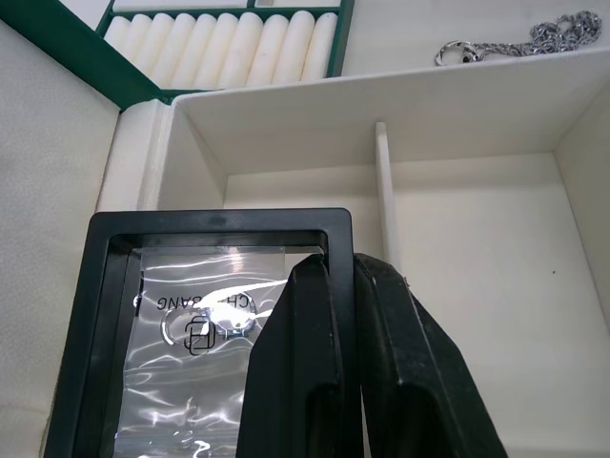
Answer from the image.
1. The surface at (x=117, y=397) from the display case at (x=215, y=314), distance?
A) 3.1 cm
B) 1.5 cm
A
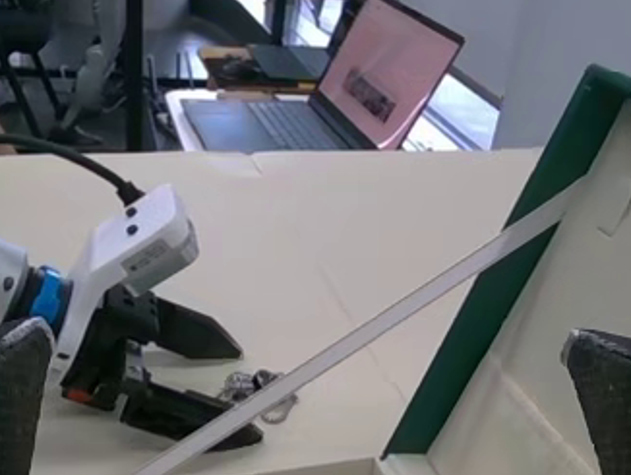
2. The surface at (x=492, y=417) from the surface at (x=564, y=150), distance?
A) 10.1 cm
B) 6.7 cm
A
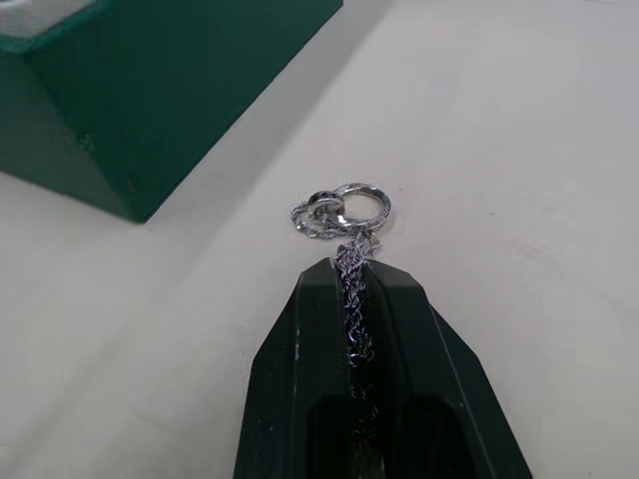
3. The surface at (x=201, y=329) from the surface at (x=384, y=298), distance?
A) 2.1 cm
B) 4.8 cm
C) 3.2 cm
B
